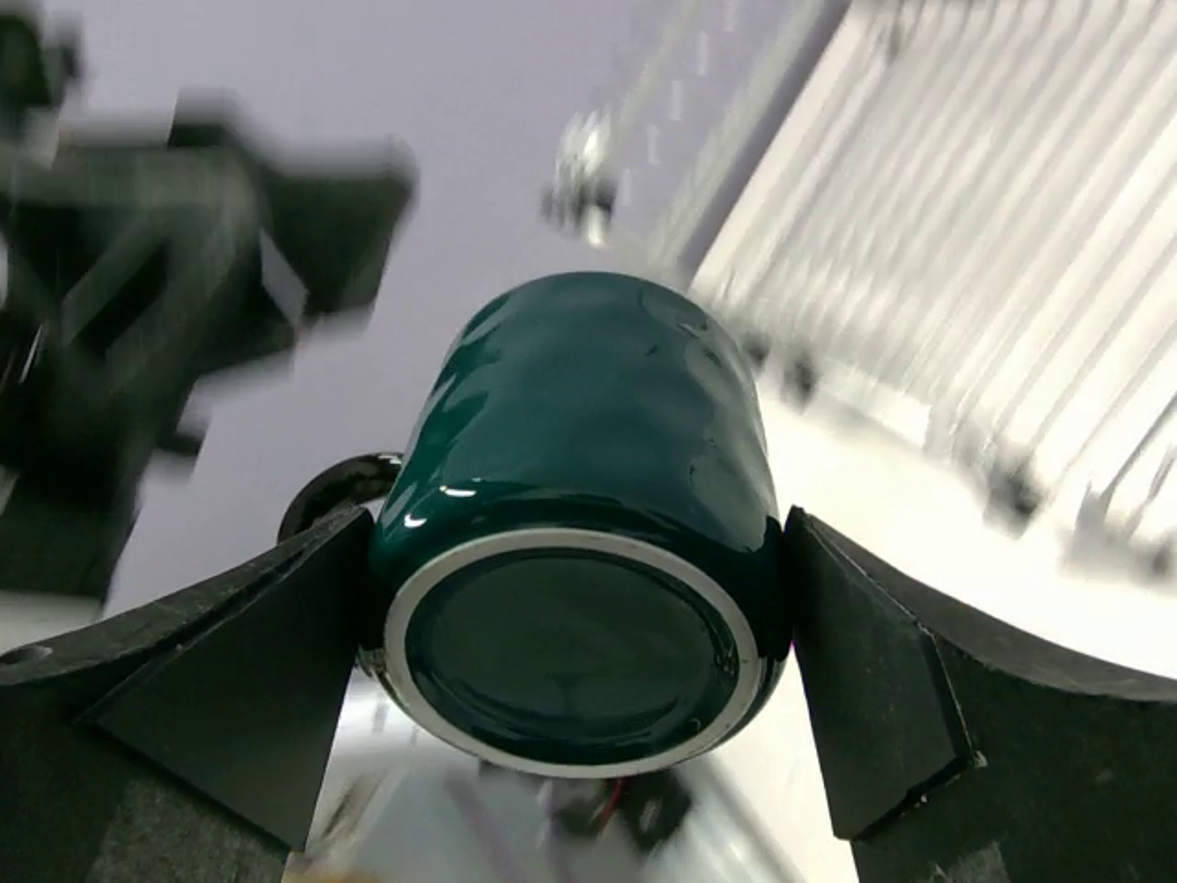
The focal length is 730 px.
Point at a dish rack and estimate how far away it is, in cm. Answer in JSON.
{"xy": [916, 194], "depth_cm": 57.6}
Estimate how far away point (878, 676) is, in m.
0.094
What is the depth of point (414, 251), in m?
0.679
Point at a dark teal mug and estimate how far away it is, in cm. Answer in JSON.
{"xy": [578, 541], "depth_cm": 11.5}
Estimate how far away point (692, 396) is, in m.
0.141
